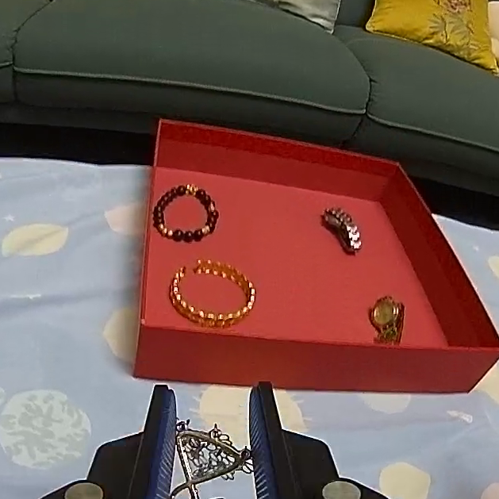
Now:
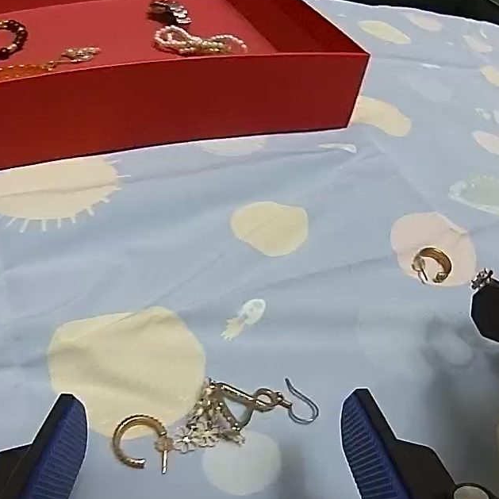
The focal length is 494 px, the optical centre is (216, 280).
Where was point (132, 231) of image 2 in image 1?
hidden
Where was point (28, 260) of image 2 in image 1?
[232, 483]
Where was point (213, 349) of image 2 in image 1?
out of view
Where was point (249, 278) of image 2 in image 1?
out of view
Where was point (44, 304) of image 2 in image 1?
out of view
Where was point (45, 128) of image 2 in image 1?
[257, 367]
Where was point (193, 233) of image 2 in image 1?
hidden
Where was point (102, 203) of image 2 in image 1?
hidden
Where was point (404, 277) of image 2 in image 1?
out of view
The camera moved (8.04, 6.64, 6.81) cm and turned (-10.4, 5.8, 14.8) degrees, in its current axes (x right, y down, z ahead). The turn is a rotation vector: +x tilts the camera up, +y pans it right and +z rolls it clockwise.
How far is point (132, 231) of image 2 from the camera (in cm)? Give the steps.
In image 1: hidden, so can't triangulate
Depth ≈ 20.4 cm
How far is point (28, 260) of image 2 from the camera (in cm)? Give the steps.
In image 1: (232, 483)
Lens distortion: too large to triangulate
Depth ≈ 18.9 cm
